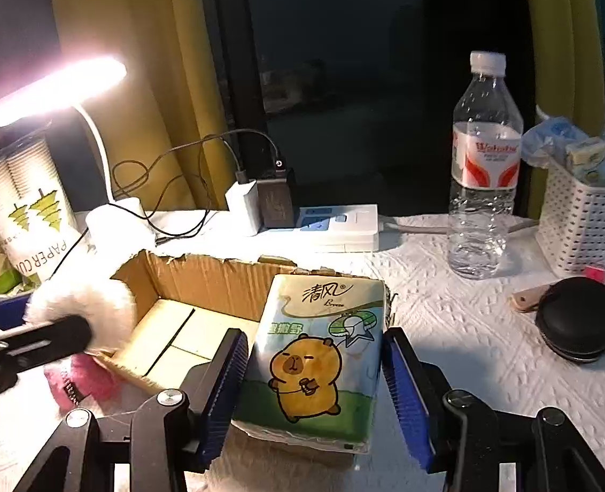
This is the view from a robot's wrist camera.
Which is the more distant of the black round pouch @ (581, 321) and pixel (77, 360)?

pixel (77, 360)

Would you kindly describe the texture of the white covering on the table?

It has a crinkled, quilted-looking raised texture.

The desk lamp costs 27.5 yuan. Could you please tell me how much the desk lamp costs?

27.5 yuan

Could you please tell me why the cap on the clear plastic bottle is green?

The bottle's cap is actually white, not green.

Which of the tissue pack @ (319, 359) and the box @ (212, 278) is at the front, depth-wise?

the tissue pack

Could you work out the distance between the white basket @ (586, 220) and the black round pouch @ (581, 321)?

approximately 11.4 centimeters

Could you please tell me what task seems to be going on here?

The gripper seems to be moving a packet into or out of an open cardboard box.

